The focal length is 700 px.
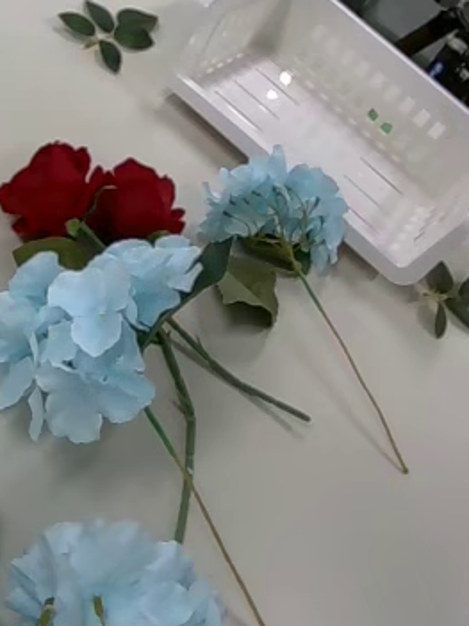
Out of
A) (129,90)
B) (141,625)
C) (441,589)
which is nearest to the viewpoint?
(141,625)

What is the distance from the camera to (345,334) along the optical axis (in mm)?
688

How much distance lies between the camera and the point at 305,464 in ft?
1.891

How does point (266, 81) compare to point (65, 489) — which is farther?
point (266, 81)

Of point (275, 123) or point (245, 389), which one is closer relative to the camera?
point (245, 389)

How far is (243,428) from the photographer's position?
0.565 meters

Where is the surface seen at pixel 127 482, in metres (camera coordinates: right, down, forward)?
(-0.073, 0.114, 0.490)

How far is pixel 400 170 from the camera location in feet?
2.987

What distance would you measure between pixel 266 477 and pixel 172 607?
0.217 meters

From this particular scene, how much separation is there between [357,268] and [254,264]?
150 mm

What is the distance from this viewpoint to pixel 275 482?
0.552 meters

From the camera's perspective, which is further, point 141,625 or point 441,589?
point 441,589

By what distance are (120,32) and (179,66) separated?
10.9 centimetres

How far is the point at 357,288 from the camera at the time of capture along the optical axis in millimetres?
740

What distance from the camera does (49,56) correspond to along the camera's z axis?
0.700 metres

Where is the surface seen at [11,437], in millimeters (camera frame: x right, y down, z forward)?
(-146, 81, 465)

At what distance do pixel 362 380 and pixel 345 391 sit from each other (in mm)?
29

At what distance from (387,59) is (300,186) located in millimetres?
316

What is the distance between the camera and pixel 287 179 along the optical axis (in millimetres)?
659

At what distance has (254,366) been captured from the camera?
1.989 ft

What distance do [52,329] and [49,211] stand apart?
14.8 centimetres

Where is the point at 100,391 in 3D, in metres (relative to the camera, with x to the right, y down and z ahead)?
(-0.075, 0.043, 0.398)

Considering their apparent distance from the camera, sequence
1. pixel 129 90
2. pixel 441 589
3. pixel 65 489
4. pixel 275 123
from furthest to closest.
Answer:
pixel 275 123 > pixel 129 90 > pixel 441 589 > pixel 65 489
